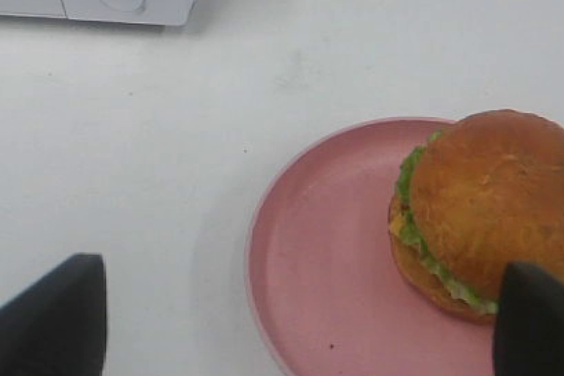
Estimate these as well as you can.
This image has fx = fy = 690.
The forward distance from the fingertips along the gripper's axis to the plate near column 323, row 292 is 22.5 centimetres.
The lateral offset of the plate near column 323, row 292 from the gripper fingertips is 1.2 centimetres right.
